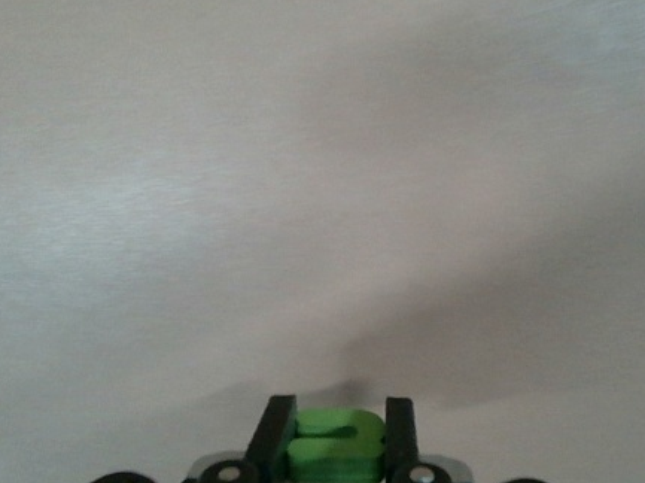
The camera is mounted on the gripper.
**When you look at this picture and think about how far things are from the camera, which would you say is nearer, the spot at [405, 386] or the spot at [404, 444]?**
The spot at [404, 444].

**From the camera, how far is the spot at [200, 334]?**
18.6 centimetres.

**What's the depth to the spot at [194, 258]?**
18.2 centimetres.

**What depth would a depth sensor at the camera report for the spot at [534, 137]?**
16.5 centimetres.

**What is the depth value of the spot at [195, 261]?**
18.2 centimetres.

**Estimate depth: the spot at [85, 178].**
18.1 centimetres.

